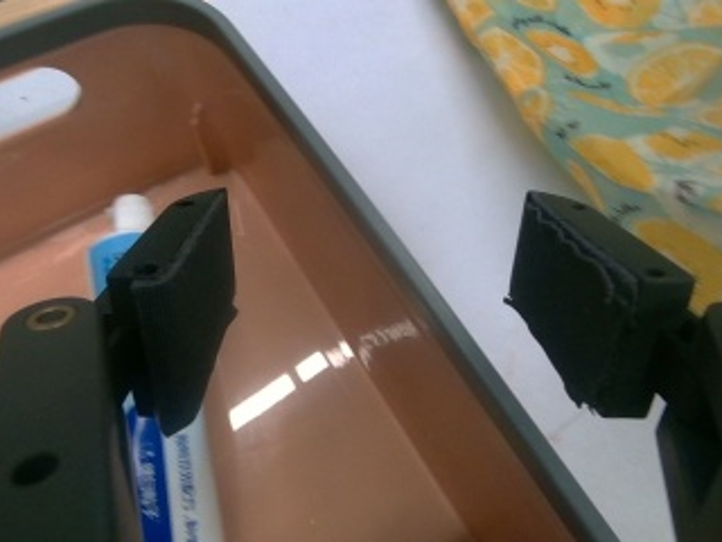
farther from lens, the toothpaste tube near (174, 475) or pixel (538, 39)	pixel (538, 39)
